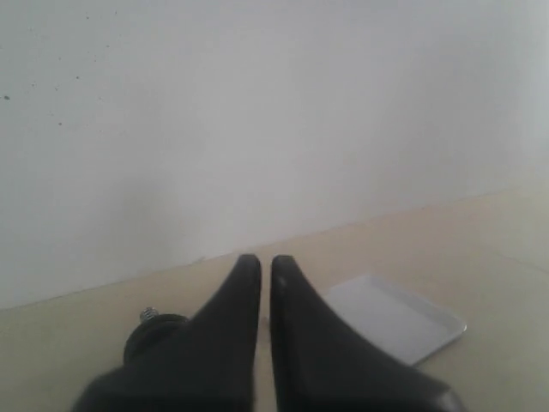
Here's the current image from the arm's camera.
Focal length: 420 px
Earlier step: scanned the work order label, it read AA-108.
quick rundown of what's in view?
A shallow white tray, a dark rounded object and a small metallic-looking item sit on a light tan surface by a pale wall, with dark gripper fingers in front.

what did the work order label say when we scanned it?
AA-108

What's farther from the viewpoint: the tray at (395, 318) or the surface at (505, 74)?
The surface at (505, 74).

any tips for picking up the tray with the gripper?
Grip it by the raised rim and keep it level as you lift.

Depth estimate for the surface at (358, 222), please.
98.3 cm.

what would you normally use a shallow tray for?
Holding or carrying small items

